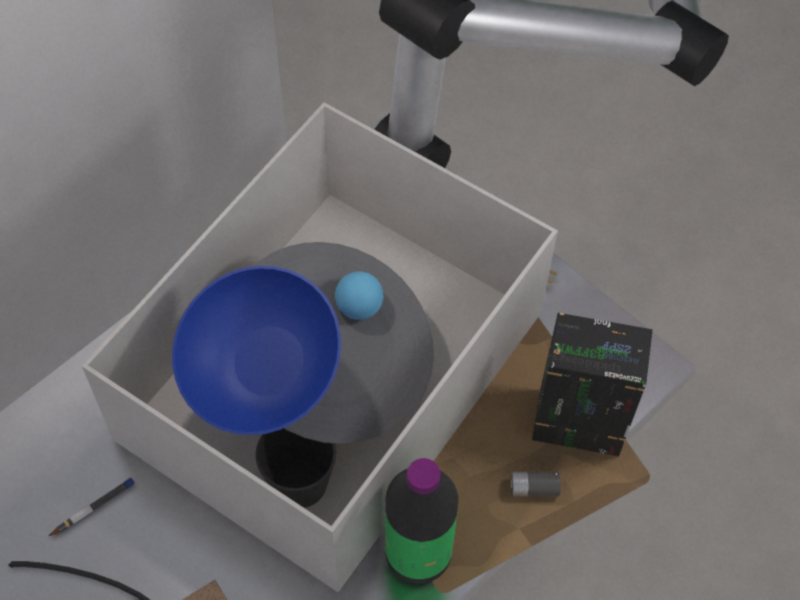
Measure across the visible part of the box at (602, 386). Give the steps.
Actual size ≈ 9.8 cm
Edge pixels: (543, 375), (642, 394)
Size in the image = sqrt((642 - 543)^2 + (394 - 375)^2) = 101 px
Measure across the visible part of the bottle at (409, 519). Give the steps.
Actual size ≈ 6.7 cm
Edge pixels: (385, 517), (455, 524)
Size in the image = sqrt((455 - 385)^2 + (524 - 517)^2) = 70 px
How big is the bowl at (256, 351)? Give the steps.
Actual size ≈ 16.8 cm
Edge pixels: (256, 266), (256, 434)
Size in the image = 434 - 266 = 168 px
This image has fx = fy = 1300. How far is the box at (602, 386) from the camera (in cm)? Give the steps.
Distance = focal length * actual size / size in the image = 1300 * 9.8 / 101 = 126.1 cm
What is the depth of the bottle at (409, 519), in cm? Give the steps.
Distance = focal length * actual size / size in the image = 1300 * 6.7 / 70 = 124.4 cm
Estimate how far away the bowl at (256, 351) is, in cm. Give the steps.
Distance = focal length * actual size / size in the image = 1300 * 16.8 / 168 = 130.0 cm
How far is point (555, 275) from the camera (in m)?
1.515
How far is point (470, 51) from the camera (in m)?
2.718
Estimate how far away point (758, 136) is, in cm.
261.1
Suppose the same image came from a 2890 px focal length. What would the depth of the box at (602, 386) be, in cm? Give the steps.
Distance = focal length * actual size / size in the image = 2890 * 9.8 / 101 = 280.4 cm
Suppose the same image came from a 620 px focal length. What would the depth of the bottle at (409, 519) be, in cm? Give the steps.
Distance = focal length * actual size / size in the image = 620 * 6.7 / 70 = 59.3 cm
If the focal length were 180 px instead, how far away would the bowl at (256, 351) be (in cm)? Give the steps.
Distance = focal length * actual size / size in the image = 180 * 16.8 / 168 = 18.0 cm
